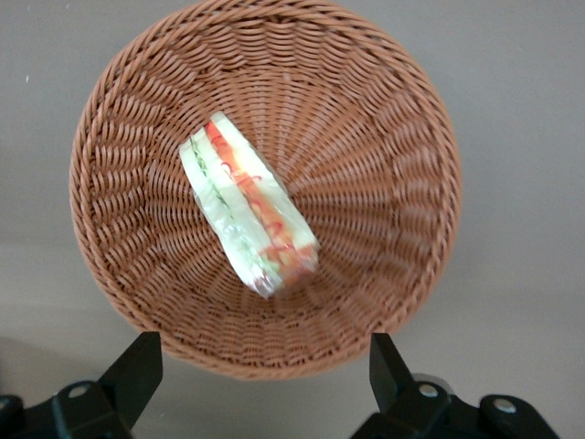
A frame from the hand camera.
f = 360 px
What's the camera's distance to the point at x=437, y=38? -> ~290 mm
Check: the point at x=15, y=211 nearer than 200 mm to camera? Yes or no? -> no
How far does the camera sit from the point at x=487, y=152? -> ~310 mm
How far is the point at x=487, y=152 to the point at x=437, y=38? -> ~105 mm
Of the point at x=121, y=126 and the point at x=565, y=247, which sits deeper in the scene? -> the point at x=565, y=247
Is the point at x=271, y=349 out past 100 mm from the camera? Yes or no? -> yes
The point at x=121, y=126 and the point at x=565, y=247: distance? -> ~401 mm
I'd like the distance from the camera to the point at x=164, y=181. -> ~300 mm
